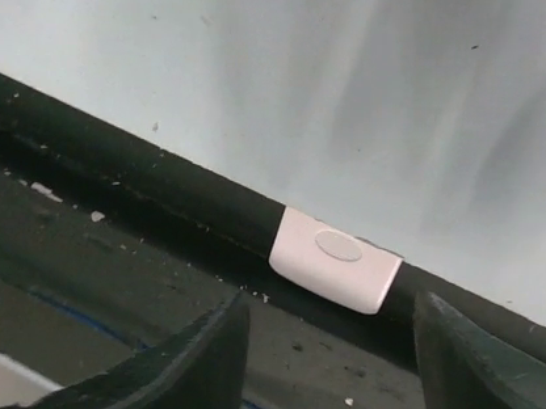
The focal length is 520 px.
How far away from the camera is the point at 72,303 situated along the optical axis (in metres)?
0.248

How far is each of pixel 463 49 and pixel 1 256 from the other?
22.4 cm

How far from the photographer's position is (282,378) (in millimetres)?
215

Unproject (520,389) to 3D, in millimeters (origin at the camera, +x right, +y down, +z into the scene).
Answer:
(38, 29, 73)

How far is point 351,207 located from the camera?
0.174 meters

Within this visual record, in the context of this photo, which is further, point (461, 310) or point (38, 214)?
point (38, 214)

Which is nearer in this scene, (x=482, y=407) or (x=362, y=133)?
(x=482, y=407)

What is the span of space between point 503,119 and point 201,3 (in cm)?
9.8

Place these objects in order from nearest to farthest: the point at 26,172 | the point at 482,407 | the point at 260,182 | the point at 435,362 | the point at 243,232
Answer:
the point at 482,407, the point at 435,362, the point at 260,182, the point at 243,232, the point at 26,172

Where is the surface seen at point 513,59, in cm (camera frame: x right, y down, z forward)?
(6.5, -4.0, 13.6)

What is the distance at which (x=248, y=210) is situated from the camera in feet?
0.665

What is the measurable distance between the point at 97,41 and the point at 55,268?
10.8 cm

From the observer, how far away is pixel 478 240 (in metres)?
0.160

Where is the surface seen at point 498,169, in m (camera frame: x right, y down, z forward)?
(0.068, -0.011, 0.149)

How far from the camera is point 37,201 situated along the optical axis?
0.758 feet

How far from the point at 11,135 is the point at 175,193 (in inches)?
3.19

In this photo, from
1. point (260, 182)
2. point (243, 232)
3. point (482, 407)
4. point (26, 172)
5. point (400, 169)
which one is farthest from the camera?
point (26, 172)

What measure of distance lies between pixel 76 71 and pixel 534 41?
154 millimetres

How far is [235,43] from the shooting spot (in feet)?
0.548

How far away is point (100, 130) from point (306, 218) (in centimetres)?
9.5

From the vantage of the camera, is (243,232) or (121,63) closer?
(121,63)

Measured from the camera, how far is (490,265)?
0.162 m

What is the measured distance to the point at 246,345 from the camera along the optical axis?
0.485ft
